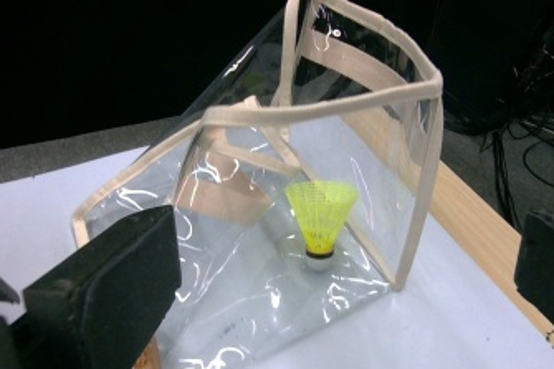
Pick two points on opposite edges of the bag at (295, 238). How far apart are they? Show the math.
Real span ≈ 23.8 cm
Opposite edges: (180, 121), (361, 305)
Span in pixels = sqrt((361 - 180)^2 + (305 - 121)^2) = 258 px
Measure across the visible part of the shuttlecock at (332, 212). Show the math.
Real span ≈ 5.0 cm
Opposite edges: (298, 224), (351, 206)
Span in pixels = sqrt((351 - 298)^2 + (224 - 206)^2) = 56 px
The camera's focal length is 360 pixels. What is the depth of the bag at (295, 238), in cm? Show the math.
Distance = focal length * real span / span in pixels = 360 * 23.8 / 258 = 33.2 cm
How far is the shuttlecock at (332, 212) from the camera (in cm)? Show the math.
Distance = focal length * real span / span in pixels = 360 * 5.0 / 56 = 32.1 cm
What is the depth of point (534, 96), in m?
1.613
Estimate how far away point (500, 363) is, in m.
0.305
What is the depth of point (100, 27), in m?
0.962
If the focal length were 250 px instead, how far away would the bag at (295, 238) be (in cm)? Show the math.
Distance = focal length * real span / span in pixels = 250 * 23.8 / 258 = 23.1 cm
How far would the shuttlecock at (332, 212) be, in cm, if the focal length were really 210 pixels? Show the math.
Distance = focal length * real span / span in pixels = 210 * 5.0 / 56 = 18.8 cm
